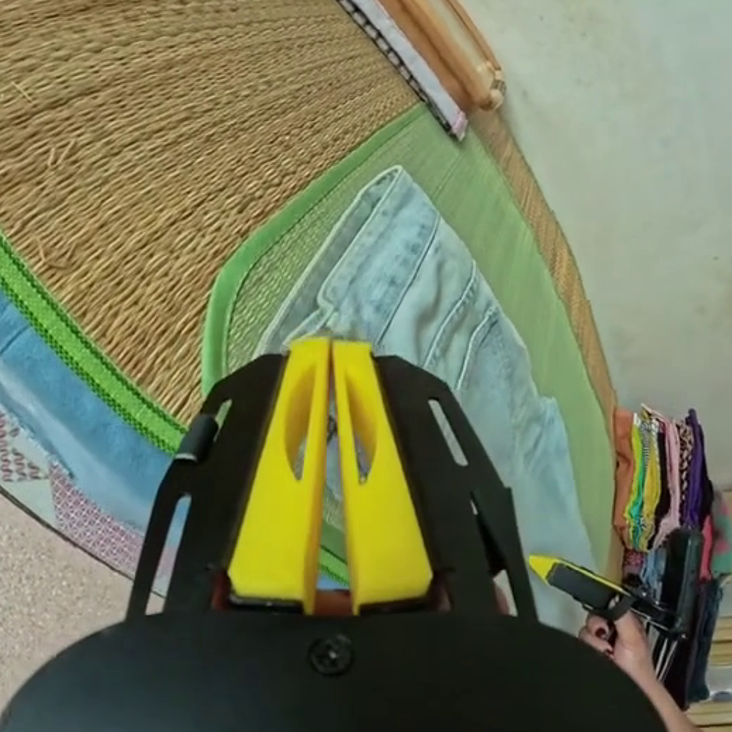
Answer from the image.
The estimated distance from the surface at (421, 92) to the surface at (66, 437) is 31.9 inches.
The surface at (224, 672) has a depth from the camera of 1.7 inches.
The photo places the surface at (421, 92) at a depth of 26.5 inches.
